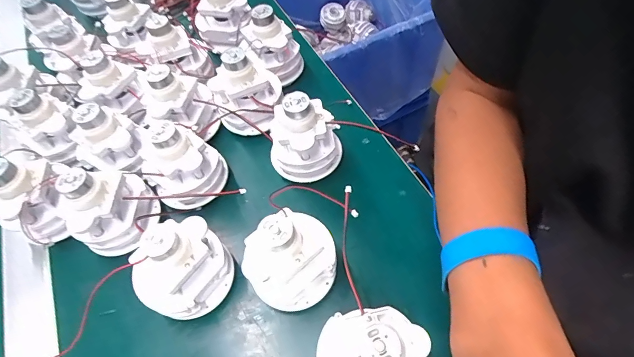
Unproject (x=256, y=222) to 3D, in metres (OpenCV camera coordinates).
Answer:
(-0.058, 0.041, 0.354)

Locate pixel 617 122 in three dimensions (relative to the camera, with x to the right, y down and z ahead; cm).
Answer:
(17.1, -3.2, 21.1)

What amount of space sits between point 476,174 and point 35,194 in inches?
13.91

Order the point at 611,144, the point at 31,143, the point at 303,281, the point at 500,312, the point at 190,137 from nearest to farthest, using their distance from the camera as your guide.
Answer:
1. the point at 500,312
2. the point at 611,144
3. the point at 303,281
4. the point at 190,137
5. the point at 31,143

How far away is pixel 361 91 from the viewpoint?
0.804 m

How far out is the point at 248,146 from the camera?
40.0cm

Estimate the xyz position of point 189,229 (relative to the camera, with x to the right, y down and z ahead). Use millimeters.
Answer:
(-96, 39, 279)

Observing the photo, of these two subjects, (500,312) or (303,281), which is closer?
(500,312)

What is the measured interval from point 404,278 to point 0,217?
0.343 meters

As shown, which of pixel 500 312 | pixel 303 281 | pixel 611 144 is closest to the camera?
pixel 500 312

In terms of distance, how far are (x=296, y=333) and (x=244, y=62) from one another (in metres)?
0.244

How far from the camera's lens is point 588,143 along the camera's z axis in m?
0.232

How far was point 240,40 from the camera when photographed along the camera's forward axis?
45.6 cm

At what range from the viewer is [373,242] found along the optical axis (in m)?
0.331

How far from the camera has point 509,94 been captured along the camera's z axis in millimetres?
269

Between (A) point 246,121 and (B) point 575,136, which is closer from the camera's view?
(B) point 575,136

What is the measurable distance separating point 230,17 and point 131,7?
0.377 ft

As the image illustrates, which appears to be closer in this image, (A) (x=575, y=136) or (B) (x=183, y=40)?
(A) (x=575, y=136)

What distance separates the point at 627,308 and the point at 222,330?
291 millimetres

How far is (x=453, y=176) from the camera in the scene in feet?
0.924

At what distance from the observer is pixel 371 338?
0.691 feet

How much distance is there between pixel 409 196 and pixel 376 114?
564 millimetres

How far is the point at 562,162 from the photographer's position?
0.254 metres
